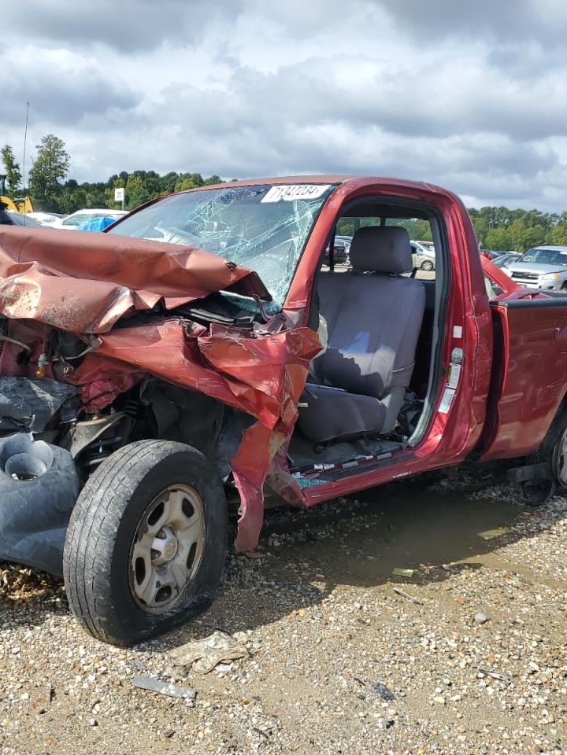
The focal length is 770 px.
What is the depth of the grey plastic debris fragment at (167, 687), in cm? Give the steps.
Edges: (131, 680), (195, 696)
Actual size ≈ 23.4 cm
Size in pixels = √((195 − 131)² + (696 − 680)²) = 66 px
Distance = focal length × actual size / size in pixels = 770 × 23.4 / 66 = 273.0 cm
